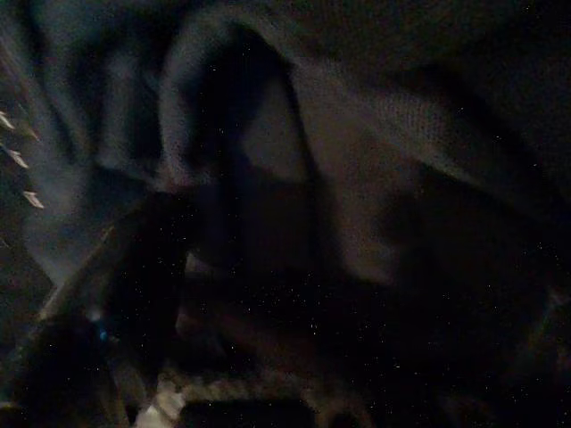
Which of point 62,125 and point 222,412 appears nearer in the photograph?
point 222,412

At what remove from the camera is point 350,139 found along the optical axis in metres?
0.084

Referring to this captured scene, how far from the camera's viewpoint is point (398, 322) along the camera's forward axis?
0.094 metres

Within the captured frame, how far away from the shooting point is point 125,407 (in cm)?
6.3

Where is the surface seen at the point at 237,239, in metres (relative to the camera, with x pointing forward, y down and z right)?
(0.099, 0.008, -0.013)

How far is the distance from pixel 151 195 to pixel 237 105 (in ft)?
0.096

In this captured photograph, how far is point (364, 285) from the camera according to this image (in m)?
0.097

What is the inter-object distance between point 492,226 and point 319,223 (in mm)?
41

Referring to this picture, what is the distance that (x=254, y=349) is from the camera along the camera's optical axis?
9.2cm

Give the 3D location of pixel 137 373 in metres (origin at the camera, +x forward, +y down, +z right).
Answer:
(0.062, 0.028, -0.026)

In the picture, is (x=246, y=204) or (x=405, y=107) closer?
(x=405, y=107)

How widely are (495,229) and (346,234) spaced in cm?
3.4

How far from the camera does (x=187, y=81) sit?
0.077m

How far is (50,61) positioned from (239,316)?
7.3 centimetres

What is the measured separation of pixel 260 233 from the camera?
9.9 cm

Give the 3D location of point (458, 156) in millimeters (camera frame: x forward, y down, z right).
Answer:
(68, -10, 32)

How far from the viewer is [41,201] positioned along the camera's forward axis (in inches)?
4.10

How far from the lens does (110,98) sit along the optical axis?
0.083 meters

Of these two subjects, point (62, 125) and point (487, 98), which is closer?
point (487, 98)

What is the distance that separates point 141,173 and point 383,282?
0.232ft
